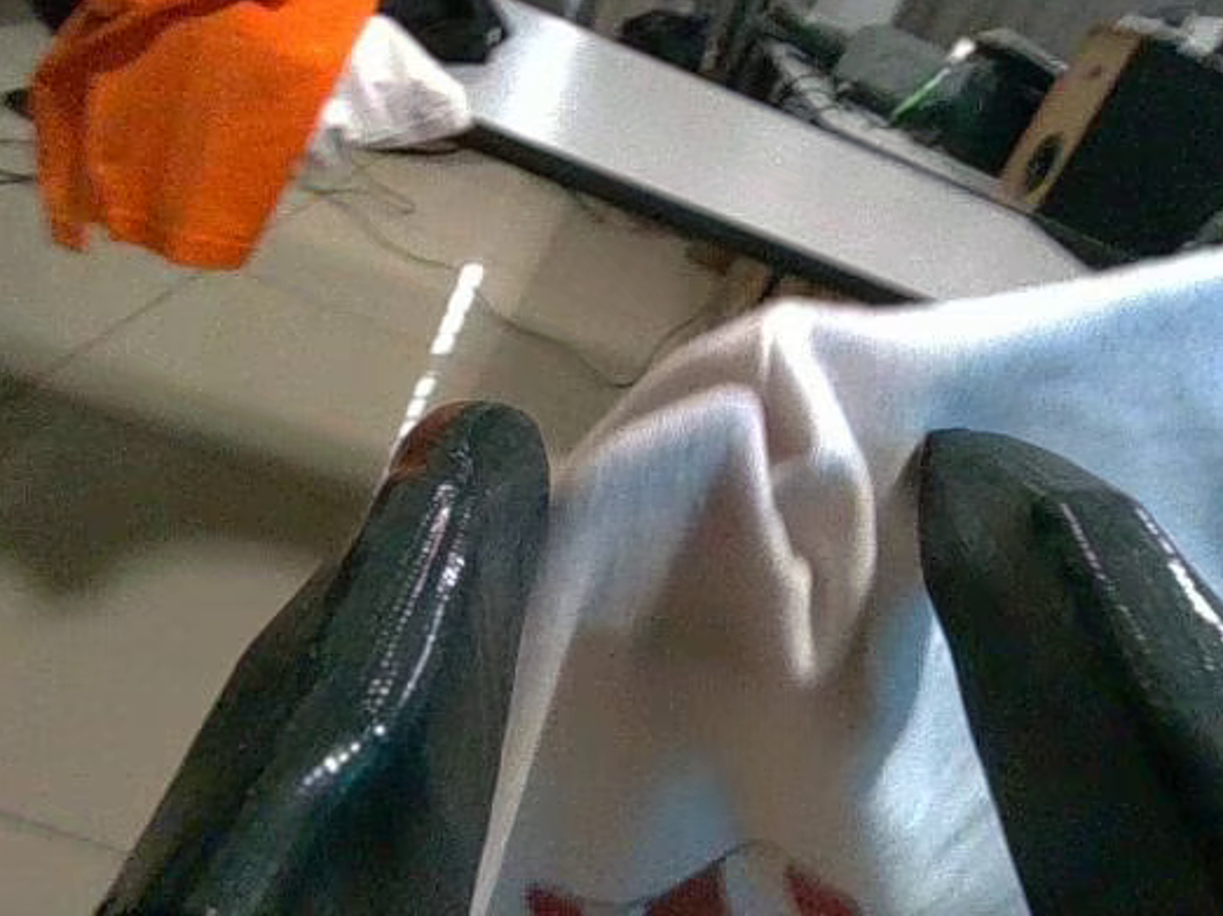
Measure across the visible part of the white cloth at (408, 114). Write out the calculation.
True span: about 8.6 cm
Endpoints: (341, 82), (450, 135)
Apparent span = sqrt((450 - 341)^2 + (135 - 82)^2) = 121 px
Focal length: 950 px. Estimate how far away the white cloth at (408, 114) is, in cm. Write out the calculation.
Distance = focal length * true span / apparent span = 950 * 8.6 / 121 = 67.5 cm
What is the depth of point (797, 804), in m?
0.106
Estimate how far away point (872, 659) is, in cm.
10.1
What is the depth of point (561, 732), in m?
0.103
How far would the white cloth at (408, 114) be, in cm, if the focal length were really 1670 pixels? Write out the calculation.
Distance = focal length * true span / apparent span = 1670 * 8.6 / 121 = 118.7 cm
